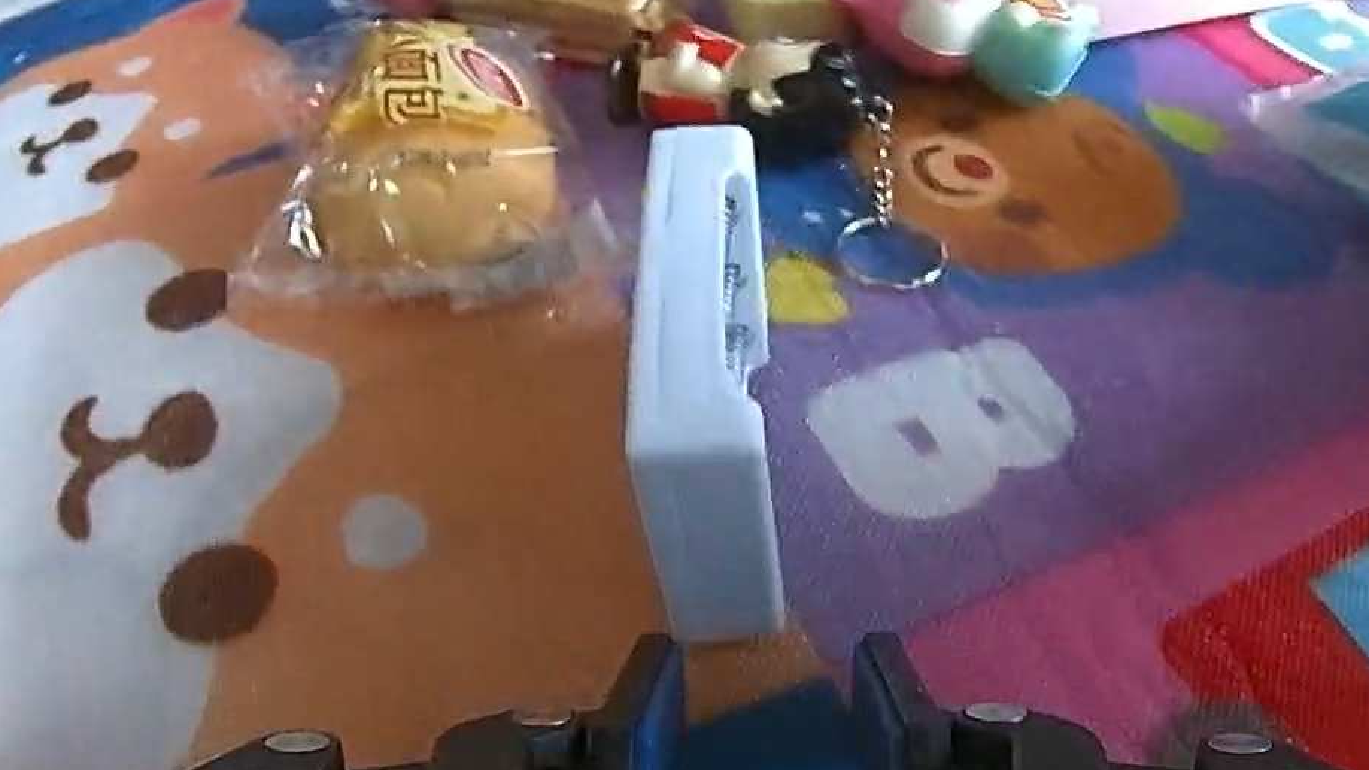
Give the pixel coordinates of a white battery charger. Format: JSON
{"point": [703, 372]}
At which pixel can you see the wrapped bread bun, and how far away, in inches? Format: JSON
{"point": [427, 163], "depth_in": 8.5}
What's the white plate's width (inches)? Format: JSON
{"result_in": null}
